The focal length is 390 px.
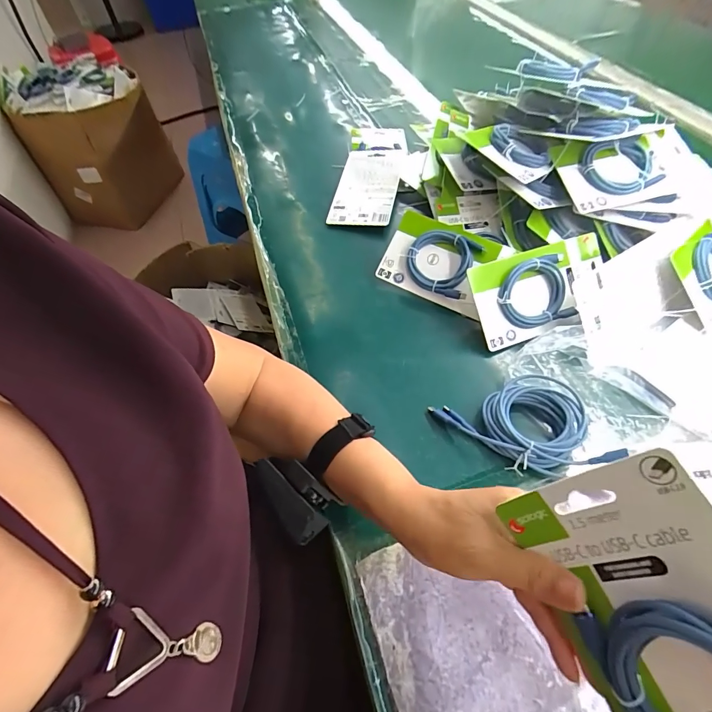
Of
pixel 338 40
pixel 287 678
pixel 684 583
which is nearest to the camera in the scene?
pixel 684 583

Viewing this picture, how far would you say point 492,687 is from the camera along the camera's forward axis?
11.18 inches

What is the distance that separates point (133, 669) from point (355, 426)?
0.637ft

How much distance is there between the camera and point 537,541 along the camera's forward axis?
0.227 m

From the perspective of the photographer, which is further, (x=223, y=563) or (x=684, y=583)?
(x=223, y=563)

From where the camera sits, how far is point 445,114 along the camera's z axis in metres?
0.632

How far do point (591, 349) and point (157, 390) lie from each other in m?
0.430

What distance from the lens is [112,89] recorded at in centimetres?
159.7

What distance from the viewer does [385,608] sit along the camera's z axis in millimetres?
317

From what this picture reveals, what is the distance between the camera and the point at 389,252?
1.747 ft

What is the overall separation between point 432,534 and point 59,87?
210.6 cm

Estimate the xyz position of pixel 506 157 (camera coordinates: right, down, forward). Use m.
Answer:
(0.178, -0.236, 0.468)

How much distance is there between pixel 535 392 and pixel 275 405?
0.855 feet

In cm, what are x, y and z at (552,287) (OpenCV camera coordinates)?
(23.8, -8.3, 47.7)

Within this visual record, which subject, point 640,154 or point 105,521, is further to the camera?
point 640,154

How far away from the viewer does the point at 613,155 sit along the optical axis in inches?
19.27

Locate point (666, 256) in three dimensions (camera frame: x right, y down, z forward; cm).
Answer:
(35.5, -11.4, 45.1)

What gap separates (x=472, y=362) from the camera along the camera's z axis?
1.521ft

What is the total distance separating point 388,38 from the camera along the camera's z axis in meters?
1.949

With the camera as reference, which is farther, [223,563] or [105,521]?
[223,563]

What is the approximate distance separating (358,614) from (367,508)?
97 millimetres

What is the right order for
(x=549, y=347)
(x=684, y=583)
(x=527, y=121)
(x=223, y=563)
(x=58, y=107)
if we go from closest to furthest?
(x=684, y=583)
(x=223, y=563)
(x=549, y=347)
(x=527, y=121)
(x=58, y=107)

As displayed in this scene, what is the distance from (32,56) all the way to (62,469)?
2720 millimetres
